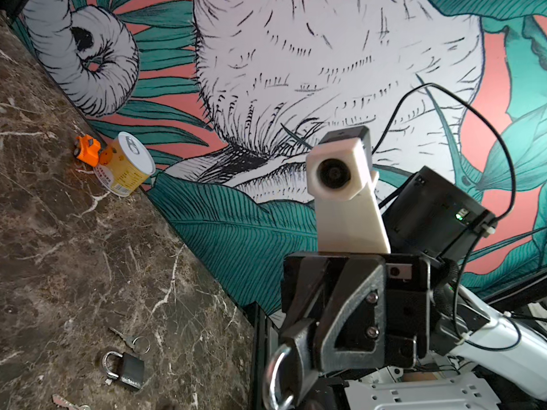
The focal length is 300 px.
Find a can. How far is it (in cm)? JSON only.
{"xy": [123, 170], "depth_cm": 46.1}
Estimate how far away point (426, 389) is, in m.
0.396
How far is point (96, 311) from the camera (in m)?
0.347
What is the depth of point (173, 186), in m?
0.644
